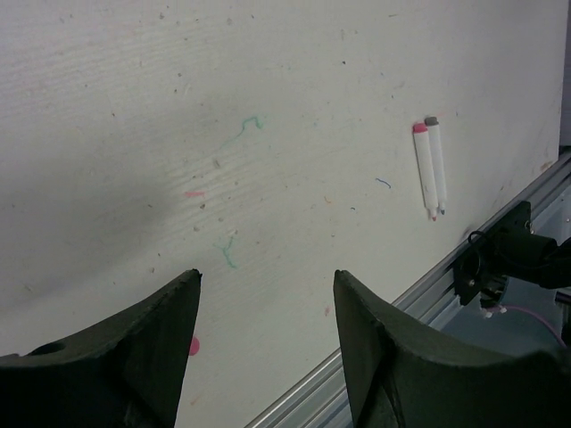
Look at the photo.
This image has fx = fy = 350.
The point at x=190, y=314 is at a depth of 0.128 m.
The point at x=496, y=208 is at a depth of 0.482 m.
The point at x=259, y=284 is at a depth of 0.265 m.
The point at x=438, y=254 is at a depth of 0.413 m.
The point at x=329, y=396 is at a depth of 0.336 m.
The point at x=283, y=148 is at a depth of 0.254 m.
